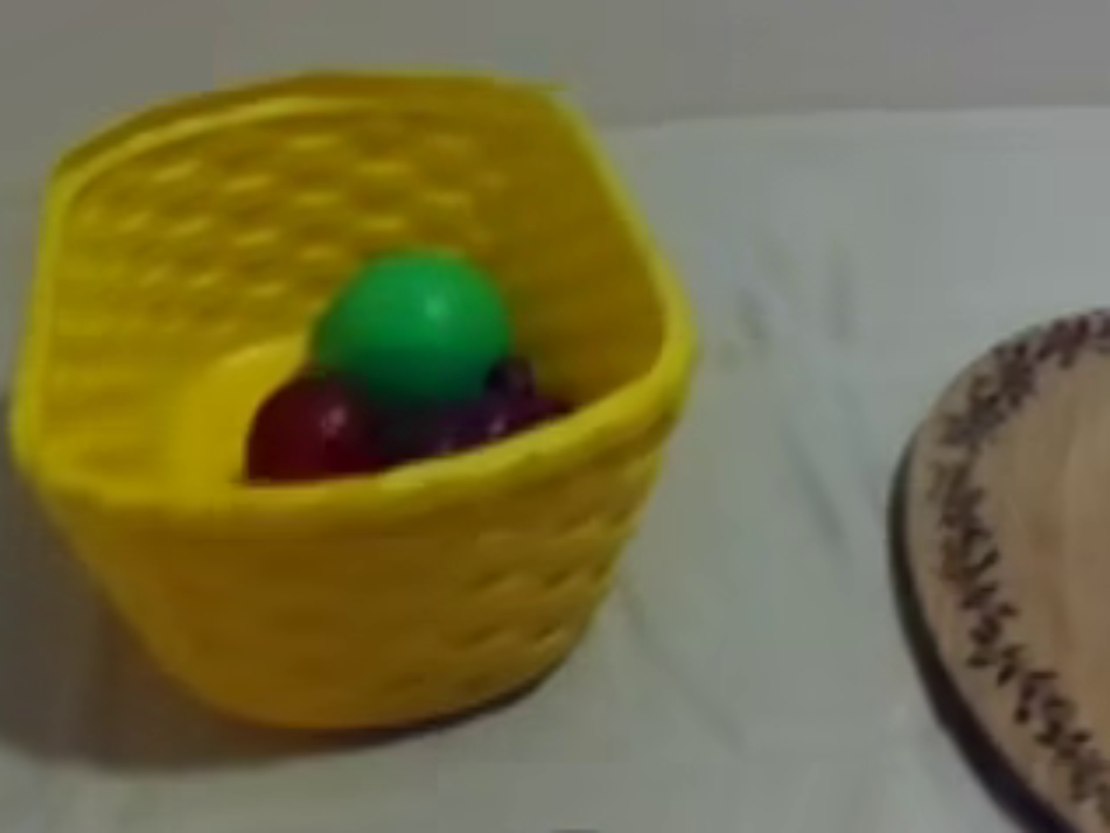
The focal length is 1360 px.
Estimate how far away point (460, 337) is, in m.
0.450
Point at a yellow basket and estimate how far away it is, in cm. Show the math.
Pixel: (365, 600)
Edge pixels: (12, 400), (681, 400)
Span in the image = 681 - 12 = 669 px
Real span ≈ 17.4 cm
Distance = focal length * real span / span in the image = 1360 * 17.4 / 669 = 35.4 cm
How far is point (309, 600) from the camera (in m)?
0.338
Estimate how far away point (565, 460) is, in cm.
32.5
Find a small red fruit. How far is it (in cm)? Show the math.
Pixel: (309, 439)
Edge pixels: (248, 436), (370, 418)
Span in the image = sqrt((370 - 248)^2 + (436 - 418)^2) = 123 px
Real span ≈ 4.0 cm
Distance = focal length * real span / span in the image = 1360 * 4.0 / 123 = 44.2 cm
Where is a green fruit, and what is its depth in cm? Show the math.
Pixel: (414, 320)
Edge pixels: (351, 285), (485, 374)
Span in the image = sqrt((485 - 351)^2 + (374 - 285)^2) = 161 px
Real span ≈ 5.6 cm
Distance = focal length * real span / span in the image = 1360 * 5.6 / 161 = 47.3 cm
